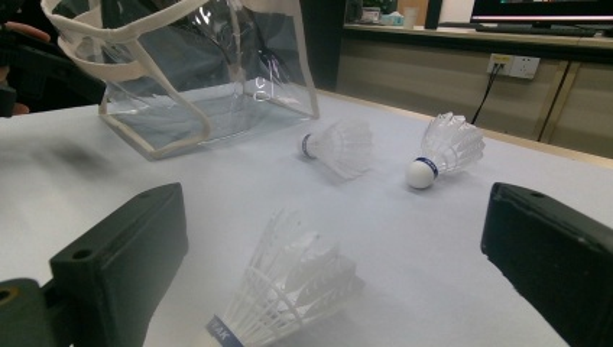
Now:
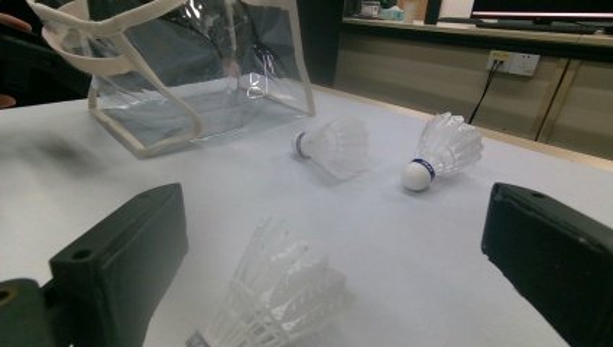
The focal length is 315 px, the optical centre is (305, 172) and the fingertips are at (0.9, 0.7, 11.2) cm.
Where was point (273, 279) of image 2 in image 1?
[288, 266]
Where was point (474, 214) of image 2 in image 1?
[476, 211]
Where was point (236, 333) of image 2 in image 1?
[253, 317]
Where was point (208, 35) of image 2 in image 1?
[217, 41]
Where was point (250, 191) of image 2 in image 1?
[259, 190]
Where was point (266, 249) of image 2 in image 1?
[279, 239]
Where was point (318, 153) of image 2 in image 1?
[324, 154]
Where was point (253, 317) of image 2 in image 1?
[269, 302]
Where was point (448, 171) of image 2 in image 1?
[451, 169]
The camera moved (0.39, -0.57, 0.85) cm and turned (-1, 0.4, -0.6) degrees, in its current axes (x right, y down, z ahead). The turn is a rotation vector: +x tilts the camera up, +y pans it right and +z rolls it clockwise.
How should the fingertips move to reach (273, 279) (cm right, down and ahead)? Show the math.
Same point in image 1: (288, 266)
Lens distortion: small
Without the rotation = (288, 266) rotated by (1, -0.4, 0.6) degrees = (285, 260)
Disparity in y = 260 - 279 = -19 px
Pixels from centre = 260 - 172 = 88 px
Depth = (focal length * move down - pixels from centre * move ahead) / disparity = (315 * (-0.57) - 88 * 0.85) / (-19) = (-179.55 - 74.8) / (-19) = -254.35 / (-19) = 13.4 cm
Right of the camera = (x - centre x) * depth / focal length = (273 - 305) * 13.4 / 315 = -1.4 cm
Down from the camera = (y - centre y) * depth / focal length = (279 - 172) * 13.4 / 315 = 4.6 cm
From the fingertips = (right, down, depth) - fingertips = (-1.4, 4.6, 13.4) - (0.9, 0.7, 11.2) = (-2.3, 3.9, 2.2) cm
Between the fingers? no
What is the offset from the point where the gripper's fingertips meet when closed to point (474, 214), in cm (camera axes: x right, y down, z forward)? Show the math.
Same point in image 1: (476, 211)
Lens distortion: small
Without the rotation = (476, 211) rotated by (1, -0.4, 0.6) degrees = (472, 207)
Disparity in y = 207 - 214 = -7 px, too small to triangulate
Depth by eye ~ 25.5 cm
Right of the camera = (x - centre x) * depth / focal length = (474 - 305) * 25.5 / 315 = 13.7 cm
Down from the camera = (y - centre y) * depth / focal length = (214 - 172) * 25.5 / 315 = 3.4 cm
From the fingertips = (right, down, depth) - fingertips = (13.7, 3.4, 25.5) - (0.9, 0.7, 11.2) = (12.8, 2.7, 14.3) cm
Between the fingers? no
